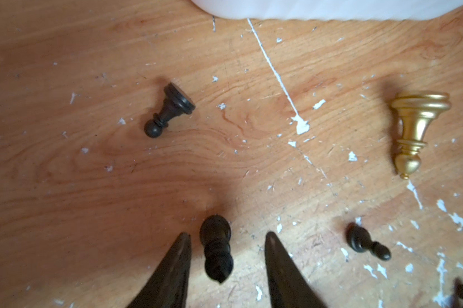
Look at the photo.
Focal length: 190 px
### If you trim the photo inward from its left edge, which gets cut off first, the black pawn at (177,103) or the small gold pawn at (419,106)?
the black pawn

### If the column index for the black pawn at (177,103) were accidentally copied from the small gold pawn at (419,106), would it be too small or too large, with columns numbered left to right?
too large

